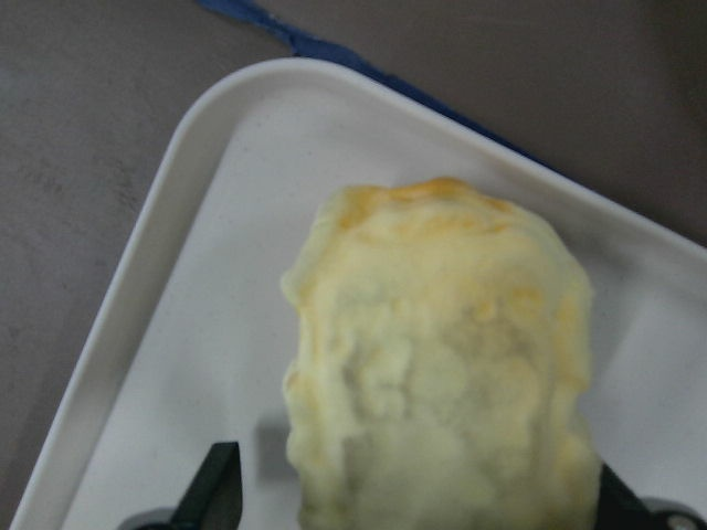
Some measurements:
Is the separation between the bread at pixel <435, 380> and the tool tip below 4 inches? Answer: yes
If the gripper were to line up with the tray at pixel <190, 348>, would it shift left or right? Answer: That's left.
